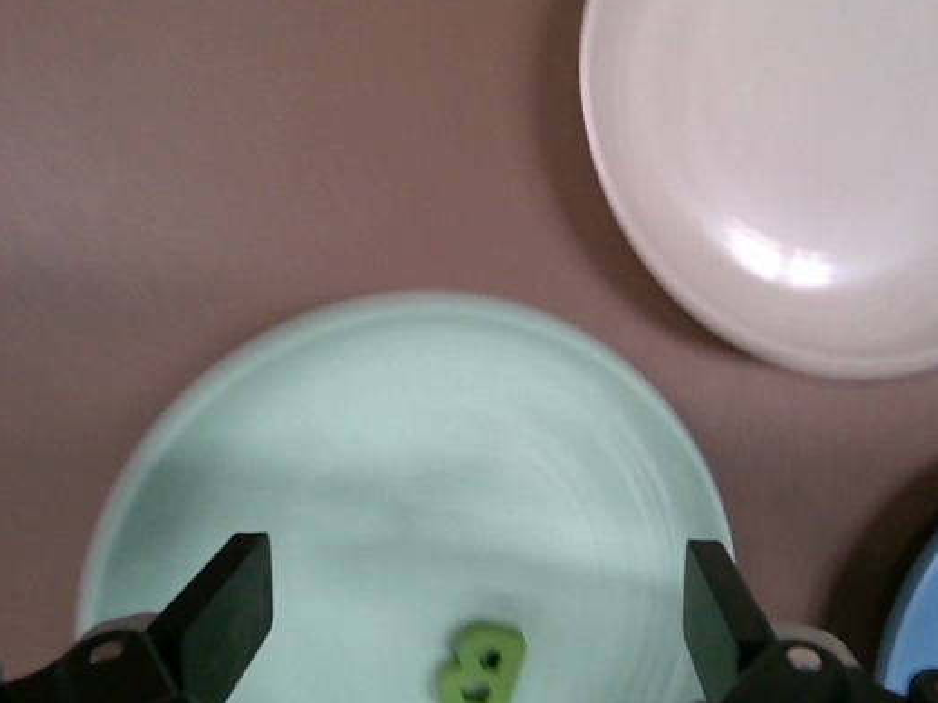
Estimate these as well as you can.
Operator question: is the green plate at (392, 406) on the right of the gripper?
No.
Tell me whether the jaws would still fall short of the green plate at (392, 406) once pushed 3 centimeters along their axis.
Yes.
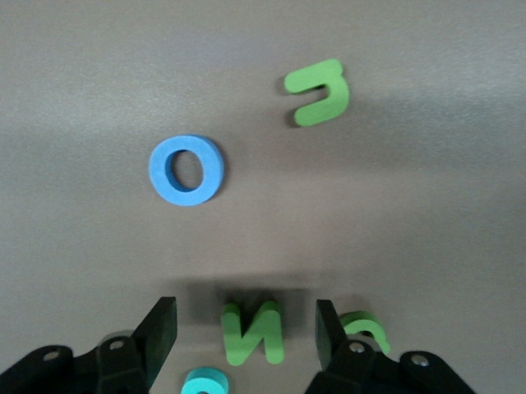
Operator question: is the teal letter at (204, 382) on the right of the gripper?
No.
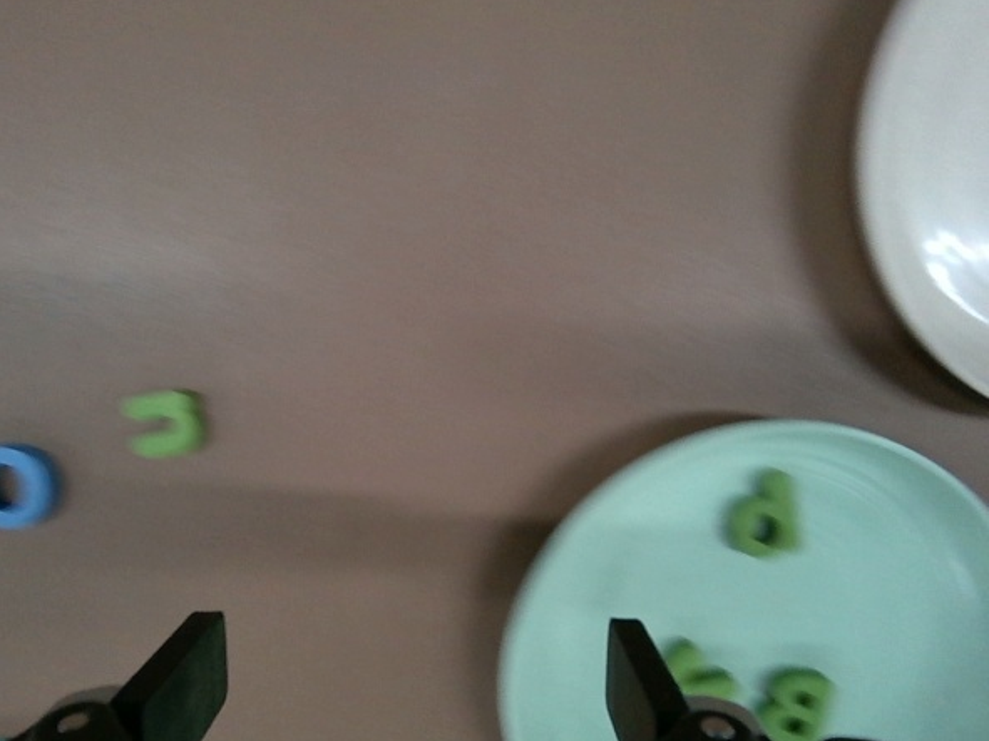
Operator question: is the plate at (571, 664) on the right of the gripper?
Yes.
